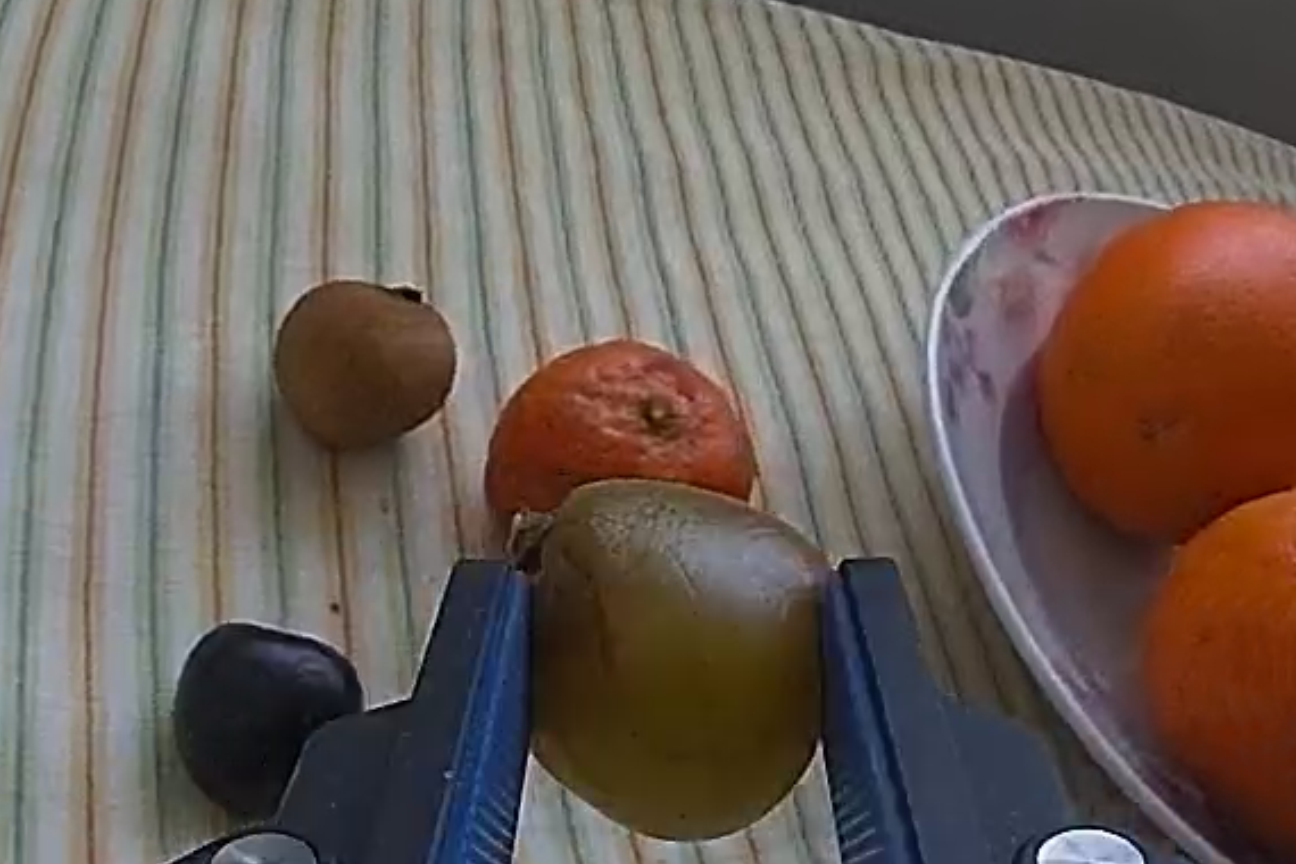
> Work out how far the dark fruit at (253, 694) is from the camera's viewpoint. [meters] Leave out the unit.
0.160
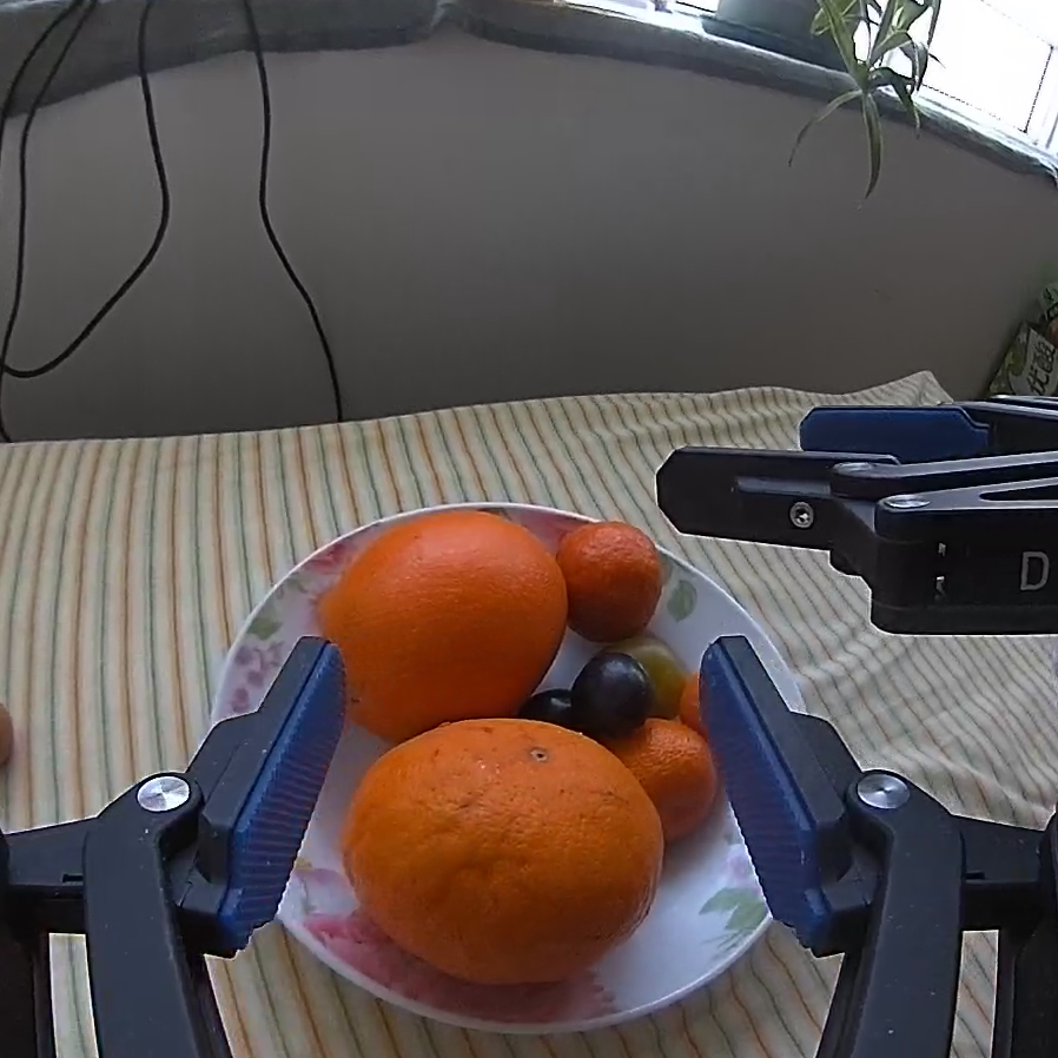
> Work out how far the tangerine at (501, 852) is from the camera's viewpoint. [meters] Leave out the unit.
0.127
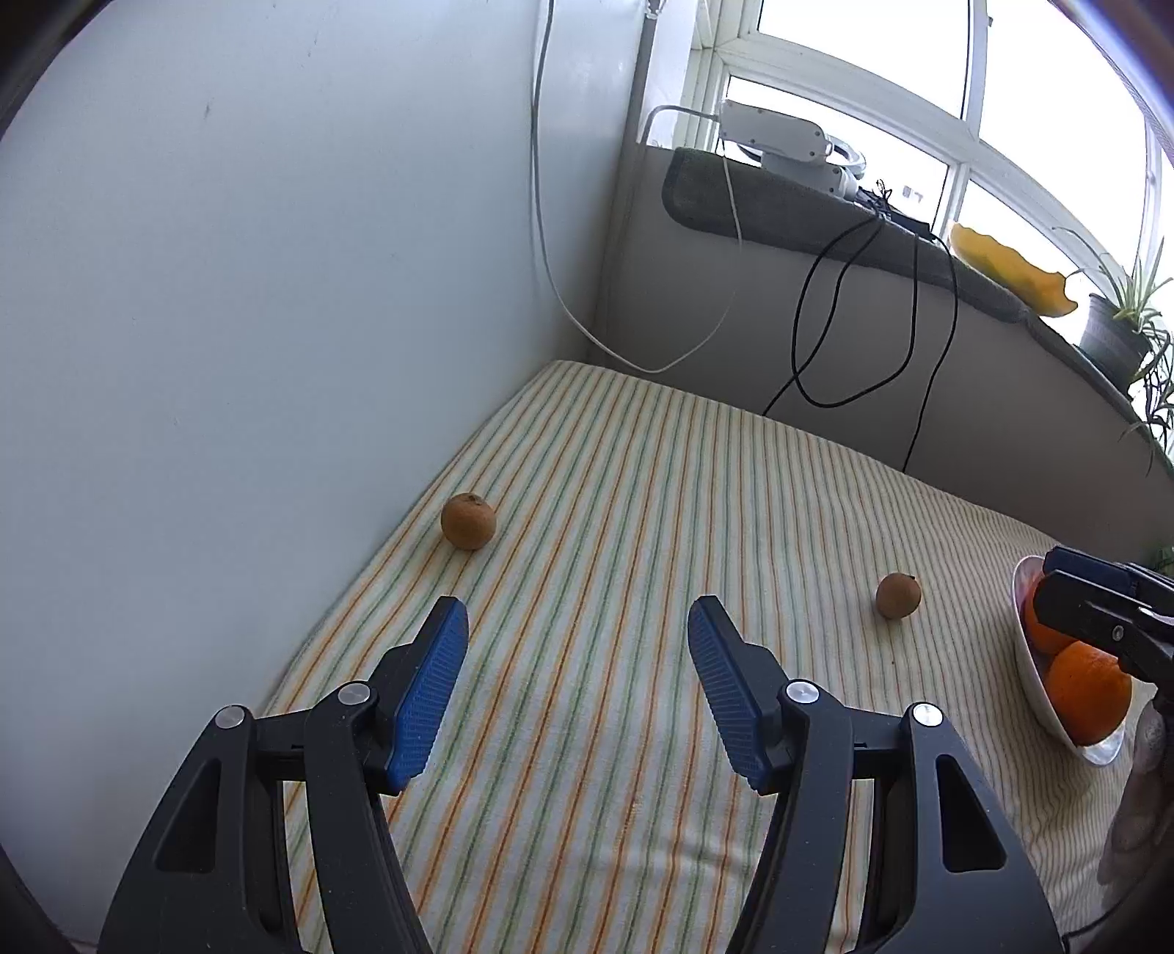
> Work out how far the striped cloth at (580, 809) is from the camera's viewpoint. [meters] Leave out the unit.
0.122
